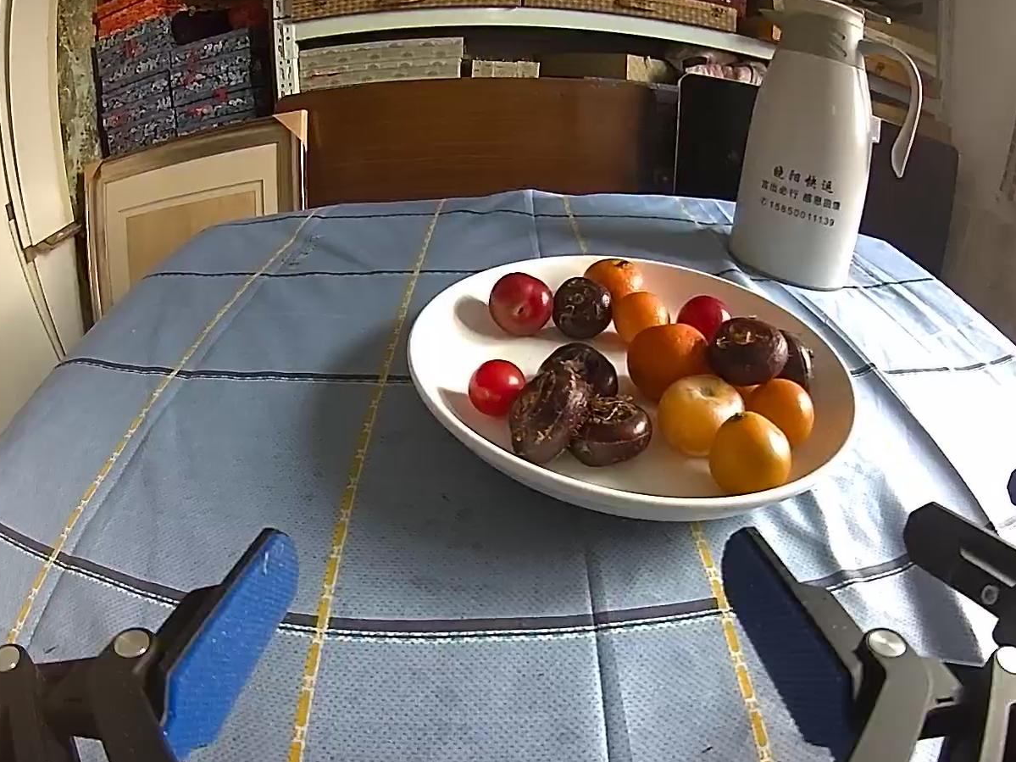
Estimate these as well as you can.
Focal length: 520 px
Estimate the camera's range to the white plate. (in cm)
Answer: 31.0 cm
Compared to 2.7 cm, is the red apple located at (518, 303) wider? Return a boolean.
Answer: true
